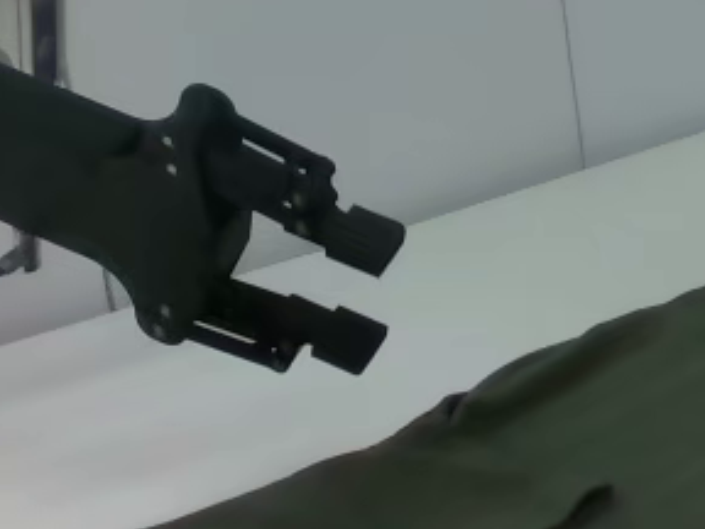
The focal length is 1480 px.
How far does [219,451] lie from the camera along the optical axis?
0.66 metres

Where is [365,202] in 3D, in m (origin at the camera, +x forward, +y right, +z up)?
(1.035, 0.009, 0.043)

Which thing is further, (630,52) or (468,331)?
(630,52)

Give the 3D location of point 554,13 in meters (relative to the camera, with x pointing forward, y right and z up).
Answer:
(1.091, 0.151, 0.187)

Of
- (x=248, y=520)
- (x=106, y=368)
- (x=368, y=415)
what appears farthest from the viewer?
(x=106, y=368)

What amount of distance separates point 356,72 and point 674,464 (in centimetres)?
52.3

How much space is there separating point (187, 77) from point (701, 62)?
44.3 cm

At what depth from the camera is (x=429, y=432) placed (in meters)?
0.61

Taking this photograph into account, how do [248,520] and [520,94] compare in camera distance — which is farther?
[520,94]

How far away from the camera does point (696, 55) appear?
45.86 inches

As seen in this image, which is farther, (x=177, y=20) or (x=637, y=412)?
(x=177, y=20)

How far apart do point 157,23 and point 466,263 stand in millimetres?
249

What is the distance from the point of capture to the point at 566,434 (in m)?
0.60

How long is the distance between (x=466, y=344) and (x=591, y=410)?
0.453ft

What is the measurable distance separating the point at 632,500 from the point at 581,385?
0.13 metres

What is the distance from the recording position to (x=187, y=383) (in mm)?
765

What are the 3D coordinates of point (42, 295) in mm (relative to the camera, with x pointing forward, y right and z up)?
(930, -190, -18)

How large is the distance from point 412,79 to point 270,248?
160mm

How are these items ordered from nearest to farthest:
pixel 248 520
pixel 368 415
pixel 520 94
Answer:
pixel 248 520
pixel 368 415
pixel 520 94

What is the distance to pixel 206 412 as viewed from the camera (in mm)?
712

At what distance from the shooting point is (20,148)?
0.49m

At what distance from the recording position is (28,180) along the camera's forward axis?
49.0cm

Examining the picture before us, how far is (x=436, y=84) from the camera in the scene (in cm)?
104.9
